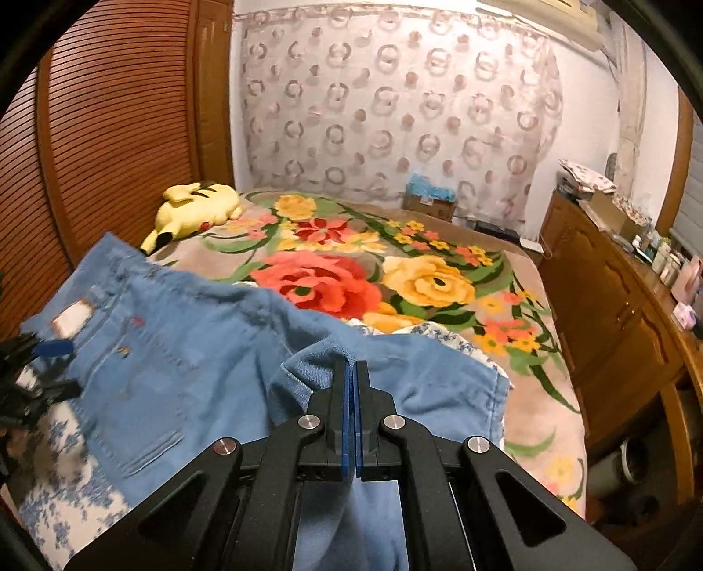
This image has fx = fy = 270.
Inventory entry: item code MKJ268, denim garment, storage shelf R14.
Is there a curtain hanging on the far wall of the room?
Yes, there is.
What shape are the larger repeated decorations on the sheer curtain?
Circular rings.
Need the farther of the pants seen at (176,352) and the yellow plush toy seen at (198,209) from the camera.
the yellow plush toy
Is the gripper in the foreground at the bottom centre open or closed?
It is closed.
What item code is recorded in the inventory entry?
The recorded item code is MKJ268.
